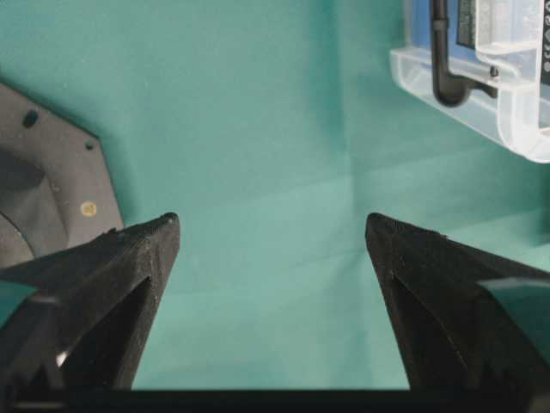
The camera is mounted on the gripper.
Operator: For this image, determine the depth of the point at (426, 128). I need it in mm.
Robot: 430 mm
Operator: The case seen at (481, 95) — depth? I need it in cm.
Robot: 29.6 cm
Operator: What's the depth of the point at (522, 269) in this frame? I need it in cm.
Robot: 10.7 cm
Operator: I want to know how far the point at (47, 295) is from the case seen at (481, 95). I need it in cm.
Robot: 26.3 cm
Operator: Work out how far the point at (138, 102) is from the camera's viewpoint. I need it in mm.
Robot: 379 mm
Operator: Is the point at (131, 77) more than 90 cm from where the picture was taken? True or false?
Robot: false
